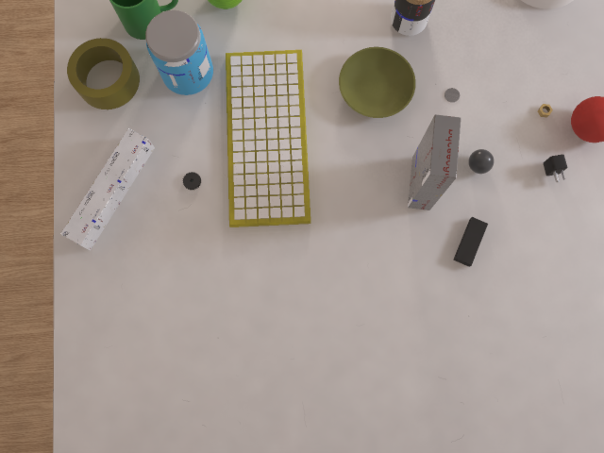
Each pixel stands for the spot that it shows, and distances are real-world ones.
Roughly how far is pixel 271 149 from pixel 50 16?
4.542 ft

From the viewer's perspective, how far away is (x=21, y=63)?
1.961 meters

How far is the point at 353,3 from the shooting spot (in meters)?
1.068

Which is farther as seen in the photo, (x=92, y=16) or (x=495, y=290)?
(x=92, y=16)

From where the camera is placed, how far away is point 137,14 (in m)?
0.982

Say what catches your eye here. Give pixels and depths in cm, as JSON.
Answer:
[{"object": "block", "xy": [470, 242], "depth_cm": 96.0}, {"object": "box", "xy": [109, 190], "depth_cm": 95.1}, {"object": "bowl", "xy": [377, 82], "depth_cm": 103.1}, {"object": "gear", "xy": [192, 177], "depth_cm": 99.3}]

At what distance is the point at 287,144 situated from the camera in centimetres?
99.4

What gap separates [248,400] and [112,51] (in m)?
0.605

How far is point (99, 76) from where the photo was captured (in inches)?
40.94

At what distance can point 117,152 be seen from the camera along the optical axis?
96.4cm

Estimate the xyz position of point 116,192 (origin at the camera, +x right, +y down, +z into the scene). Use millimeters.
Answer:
(-290, -54, 957)

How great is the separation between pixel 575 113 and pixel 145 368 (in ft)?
2.577

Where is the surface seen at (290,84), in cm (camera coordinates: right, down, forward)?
(-2.0, -23.7, 102.0)

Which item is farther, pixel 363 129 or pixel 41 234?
pixel 41 234

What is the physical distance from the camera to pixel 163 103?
3.376 feet

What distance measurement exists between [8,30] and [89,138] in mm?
1241

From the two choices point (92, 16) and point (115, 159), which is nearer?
point (115, 159)

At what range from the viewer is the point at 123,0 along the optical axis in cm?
103.2
